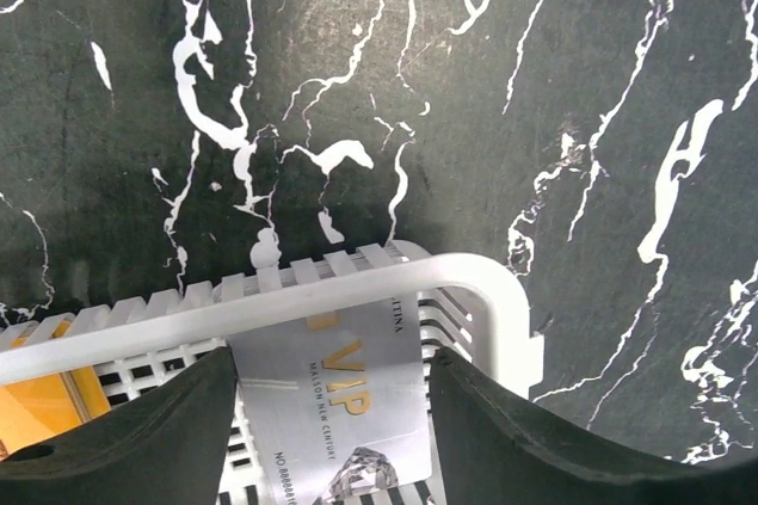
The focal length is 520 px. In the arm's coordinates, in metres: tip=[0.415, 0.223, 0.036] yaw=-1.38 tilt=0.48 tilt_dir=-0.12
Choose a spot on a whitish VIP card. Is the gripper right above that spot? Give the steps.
Whitish VIP card: at (331, 369)
Spot straight below the gripper: (331, 356)
Error right in the picture: about -0.001 m
Error up in the picture: about -0.001 m
Picture right, in the arm's axes = (cos(yaw), sin(yaw)) = (cos(-1.38), sin(-1.38)) = (0.190, -0.982)
Picture up, in the arm's axes = (-sin(yaw), cos(yaw)) = (0.982, 0.190)
Move = error right * picture right + error up * picture up = -0.001 * (0.190, -0.982) + (-0.001) * (0.982, 0.190) = (-0.001, 0.001) m
Goal = tip + move = (0.415, 0.223) + (-0.001, 0.001) = (0.414, 0.224) m
Distance to move = sqrt((-0.001)^2 + 0.001^2) = 0.001 m
Lined up (within 0.02 m)? 0.001 < 0.02, so yes
